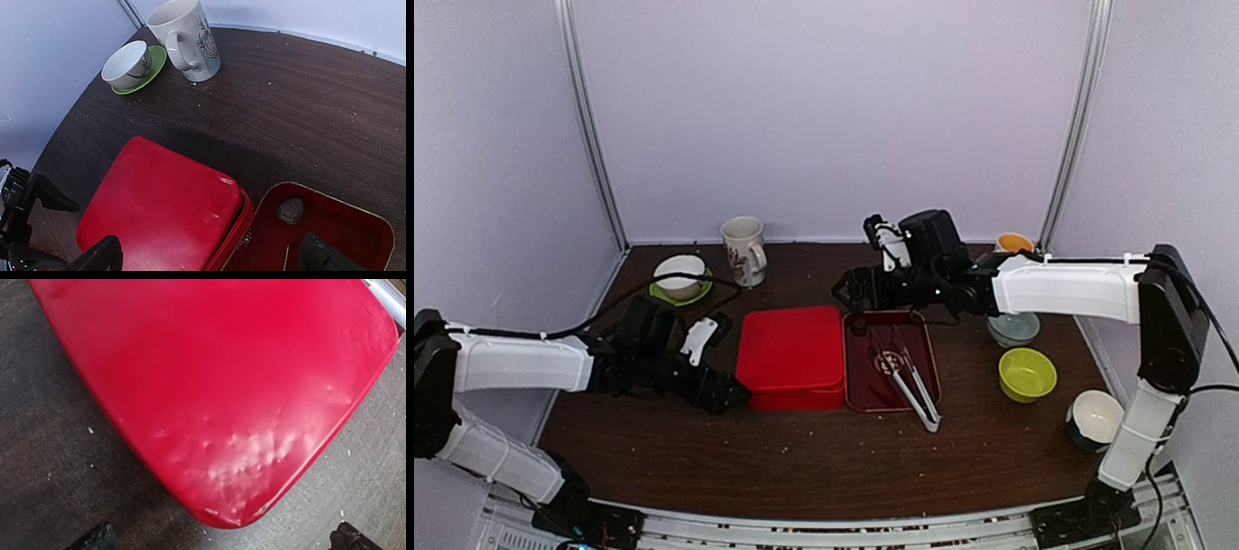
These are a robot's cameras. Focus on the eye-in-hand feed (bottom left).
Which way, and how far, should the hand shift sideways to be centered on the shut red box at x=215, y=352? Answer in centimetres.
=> Left by 0.4 centimeters.
